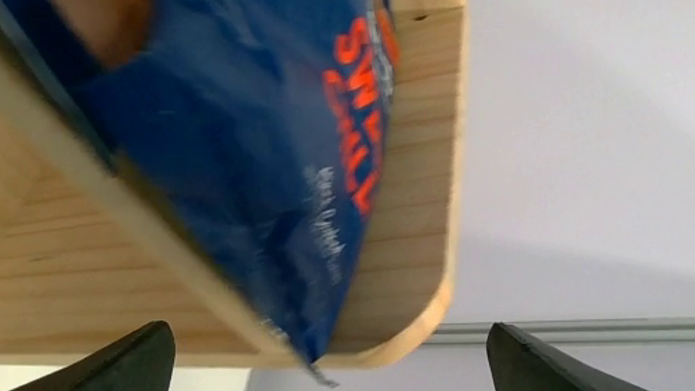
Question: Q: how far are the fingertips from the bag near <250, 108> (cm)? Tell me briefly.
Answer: The gap between the jaw tips and the bag near <250, 108> is about 6.7 cm.

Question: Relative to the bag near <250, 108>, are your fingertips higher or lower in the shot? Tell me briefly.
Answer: The fingertips are lower in the shot.

